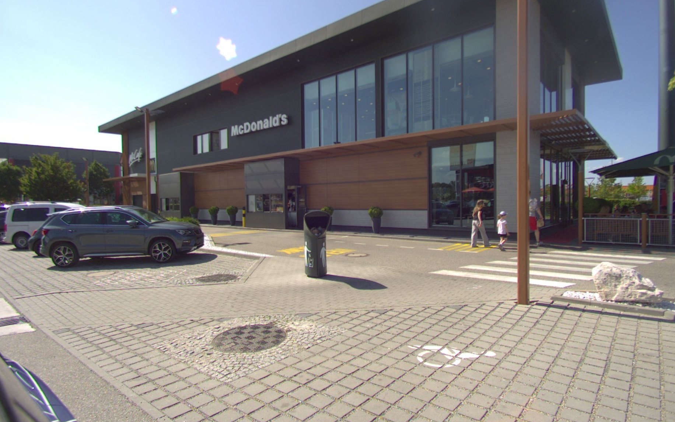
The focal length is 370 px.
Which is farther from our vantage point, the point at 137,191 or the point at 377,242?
the point at 137,191

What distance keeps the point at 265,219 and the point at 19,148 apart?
67348 mm

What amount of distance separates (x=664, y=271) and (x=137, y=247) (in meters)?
12.5

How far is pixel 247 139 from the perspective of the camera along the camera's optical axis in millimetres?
23501

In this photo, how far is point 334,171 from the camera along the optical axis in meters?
18.8

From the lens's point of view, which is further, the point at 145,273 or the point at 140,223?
the point at 140,223

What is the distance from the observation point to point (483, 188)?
64.3m

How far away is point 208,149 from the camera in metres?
26.9

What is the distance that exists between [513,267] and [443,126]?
647 centimetres

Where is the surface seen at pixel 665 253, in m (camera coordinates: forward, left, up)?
(10.11, -8.85, -1.11)

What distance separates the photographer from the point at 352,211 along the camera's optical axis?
1811cm

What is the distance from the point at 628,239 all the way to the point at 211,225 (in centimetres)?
2310

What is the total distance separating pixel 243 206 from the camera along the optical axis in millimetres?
23929

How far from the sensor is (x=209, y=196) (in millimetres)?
26666

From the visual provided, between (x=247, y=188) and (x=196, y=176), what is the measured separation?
8.04 meters

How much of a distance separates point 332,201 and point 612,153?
54.3 feet

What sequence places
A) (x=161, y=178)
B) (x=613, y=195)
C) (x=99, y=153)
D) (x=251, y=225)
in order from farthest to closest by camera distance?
(x=99, y=153) > (x=613, y=195) > (x=161, y=178) > (x=251, y=225)

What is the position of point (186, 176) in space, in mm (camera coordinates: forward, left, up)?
(27657, 11457, 2563)

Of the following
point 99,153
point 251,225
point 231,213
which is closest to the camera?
point 251,225

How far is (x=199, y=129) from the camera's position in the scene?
1079 inches

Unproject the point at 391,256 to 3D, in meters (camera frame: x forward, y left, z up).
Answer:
(10.81, -1.57, -1.28)

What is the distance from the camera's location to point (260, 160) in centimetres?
2088

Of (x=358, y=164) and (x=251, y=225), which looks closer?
(x=358, y=164)
